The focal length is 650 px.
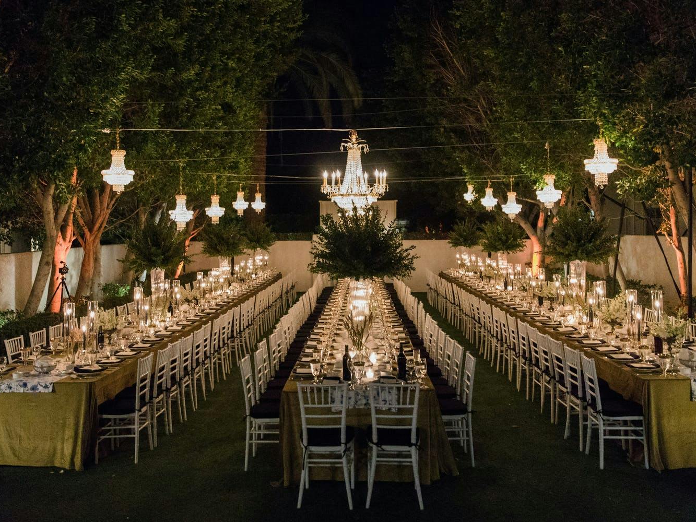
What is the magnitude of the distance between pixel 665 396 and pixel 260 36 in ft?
48.7

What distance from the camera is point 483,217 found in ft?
92.7

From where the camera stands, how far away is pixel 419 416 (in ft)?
18.7

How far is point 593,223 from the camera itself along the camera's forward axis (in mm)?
12627

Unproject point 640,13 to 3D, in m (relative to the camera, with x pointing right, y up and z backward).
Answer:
(3.95, 3.33, -8.73)

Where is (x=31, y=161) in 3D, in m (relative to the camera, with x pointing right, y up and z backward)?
(-3.57, 1.12, -7.44)

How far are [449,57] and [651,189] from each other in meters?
11.2

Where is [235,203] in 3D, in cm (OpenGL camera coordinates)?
(-295, 152, -1725)

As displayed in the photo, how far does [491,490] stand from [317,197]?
25628mm

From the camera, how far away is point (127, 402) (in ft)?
21.7

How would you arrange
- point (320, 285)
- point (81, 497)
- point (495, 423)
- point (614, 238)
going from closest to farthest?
point (81, 497)
point (495, 423)
point (614, 238)
point (320, 285)

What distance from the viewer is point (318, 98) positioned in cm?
2243

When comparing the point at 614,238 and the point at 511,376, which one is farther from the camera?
the point at 614,238

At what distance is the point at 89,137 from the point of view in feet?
27.7

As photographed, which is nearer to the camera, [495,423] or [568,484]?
[568,484]

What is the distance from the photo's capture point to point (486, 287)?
14998 millimetres

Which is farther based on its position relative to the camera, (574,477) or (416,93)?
(416,93)

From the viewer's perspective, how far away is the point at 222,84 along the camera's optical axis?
15.3 metres

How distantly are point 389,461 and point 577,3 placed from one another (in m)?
7.82

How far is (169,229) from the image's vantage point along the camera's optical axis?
44.2 feet

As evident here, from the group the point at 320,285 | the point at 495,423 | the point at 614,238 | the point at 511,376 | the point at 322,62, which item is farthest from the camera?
the point at 322,62

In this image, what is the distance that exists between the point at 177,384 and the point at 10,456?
191 centimetres

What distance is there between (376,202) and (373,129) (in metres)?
3.08
